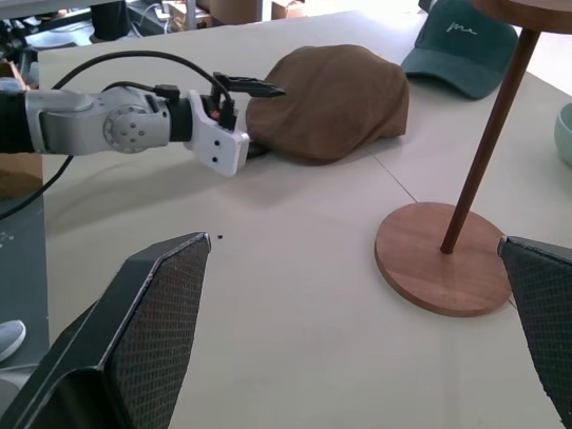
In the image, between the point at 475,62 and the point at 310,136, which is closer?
the point at 310,136

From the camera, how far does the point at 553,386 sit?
79 mm

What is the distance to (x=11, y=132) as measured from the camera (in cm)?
37.1

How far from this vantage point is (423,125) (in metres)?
0.61

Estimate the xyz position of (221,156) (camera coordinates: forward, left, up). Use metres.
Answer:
(0.424, 0.065, 0.059)

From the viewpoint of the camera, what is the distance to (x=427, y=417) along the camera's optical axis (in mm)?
305

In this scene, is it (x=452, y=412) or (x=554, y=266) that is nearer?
(x=554, y=266)

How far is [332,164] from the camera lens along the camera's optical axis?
21.09 inches

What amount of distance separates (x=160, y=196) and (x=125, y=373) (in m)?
0.44

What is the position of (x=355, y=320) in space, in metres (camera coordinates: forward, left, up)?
(0.368, -0.062, -0.095)

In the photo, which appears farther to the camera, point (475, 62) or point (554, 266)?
point (475, 62)

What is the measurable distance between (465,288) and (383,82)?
274 mm

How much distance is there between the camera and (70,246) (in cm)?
42.0

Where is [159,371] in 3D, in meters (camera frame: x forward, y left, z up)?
(0.072, 0.022, -0.027)

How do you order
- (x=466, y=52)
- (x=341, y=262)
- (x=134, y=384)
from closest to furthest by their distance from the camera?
1. (x=134, y=384)
2. (x=341, y=262)
3. (x=466, y=52)

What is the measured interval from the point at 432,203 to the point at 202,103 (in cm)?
27.2

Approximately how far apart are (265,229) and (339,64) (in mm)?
226

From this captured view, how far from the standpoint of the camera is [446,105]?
647 mm

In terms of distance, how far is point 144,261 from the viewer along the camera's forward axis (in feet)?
0.25

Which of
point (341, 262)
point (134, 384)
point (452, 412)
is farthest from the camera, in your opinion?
point (341, 262)

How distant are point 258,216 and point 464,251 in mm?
219

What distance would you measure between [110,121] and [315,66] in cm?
25.6

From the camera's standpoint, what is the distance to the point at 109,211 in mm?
459
